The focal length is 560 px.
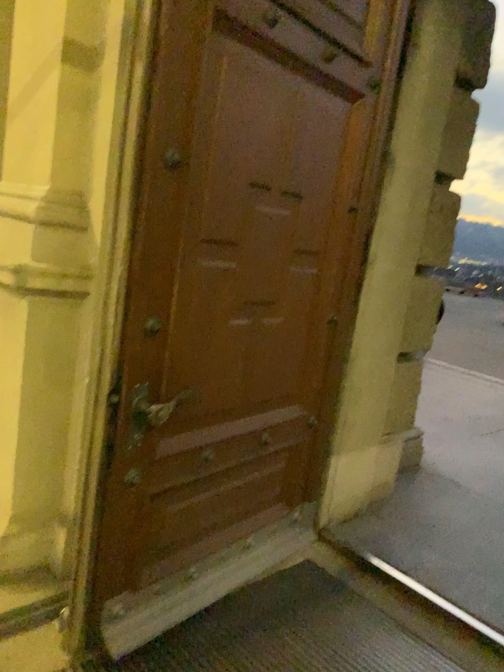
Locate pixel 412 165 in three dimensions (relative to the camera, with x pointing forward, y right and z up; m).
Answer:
(2.82, 0.82, 0.83)

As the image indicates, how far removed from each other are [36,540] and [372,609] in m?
1.50

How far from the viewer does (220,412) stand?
2172 millimetres

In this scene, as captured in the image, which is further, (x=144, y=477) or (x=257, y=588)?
(x=257, y=588)

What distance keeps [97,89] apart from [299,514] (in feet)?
7.14

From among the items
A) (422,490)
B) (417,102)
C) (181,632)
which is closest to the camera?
(181,632)

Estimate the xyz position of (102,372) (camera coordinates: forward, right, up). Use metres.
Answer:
(1.77, -0.47, -0.14)

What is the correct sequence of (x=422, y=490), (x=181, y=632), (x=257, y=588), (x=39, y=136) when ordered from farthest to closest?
(x=422, y=490) > (x=257, y=588) > (x=39, y=136) > (x=181, y=632)

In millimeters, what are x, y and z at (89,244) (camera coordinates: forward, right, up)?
(2293, -666, 348)

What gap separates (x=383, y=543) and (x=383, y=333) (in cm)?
112

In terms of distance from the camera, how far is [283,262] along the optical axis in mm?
2270

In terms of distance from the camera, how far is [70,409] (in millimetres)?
2426

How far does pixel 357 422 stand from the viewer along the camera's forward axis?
119 inches

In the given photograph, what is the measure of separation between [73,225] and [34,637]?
1.56 m

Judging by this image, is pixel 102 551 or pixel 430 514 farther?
pixel 430 514

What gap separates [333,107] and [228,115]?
63 cm

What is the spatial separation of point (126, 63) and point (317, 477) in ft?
6.87

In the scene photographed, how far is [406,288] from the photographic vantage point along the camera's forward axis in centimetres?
307

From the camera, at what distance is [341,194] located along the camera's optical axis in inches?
96.8

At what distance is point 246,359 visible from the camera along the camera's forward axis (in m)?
2.23

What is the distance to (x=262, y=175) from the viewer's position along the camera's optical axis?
2.03 m

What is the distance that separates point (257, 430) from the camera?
2.40 meters

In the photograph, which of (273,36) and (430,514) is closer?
(273,36)
